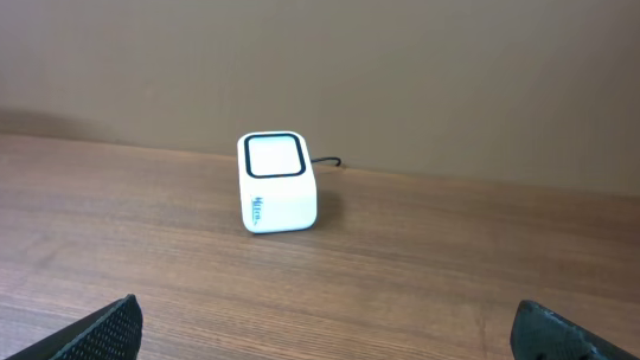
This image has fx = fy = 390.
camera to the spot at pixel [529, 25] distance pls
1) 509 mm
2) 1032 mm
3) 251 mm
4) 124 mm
1) 509 mm
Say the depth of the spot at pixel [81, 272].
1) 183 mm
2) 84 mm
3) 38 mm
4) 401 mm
4) 401 mm
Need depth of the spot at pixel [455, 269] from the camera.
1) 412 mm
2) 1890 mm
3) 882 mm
1) 412 mm
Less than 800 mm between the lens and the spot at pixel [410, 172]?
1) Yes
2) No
1) Yes
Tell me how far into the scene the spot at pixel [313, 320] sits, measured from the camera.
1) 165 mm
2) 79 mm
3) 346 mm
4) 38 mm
3) 346 mm
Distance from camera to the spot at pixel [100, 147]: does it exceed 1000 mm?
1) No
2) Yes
1) No
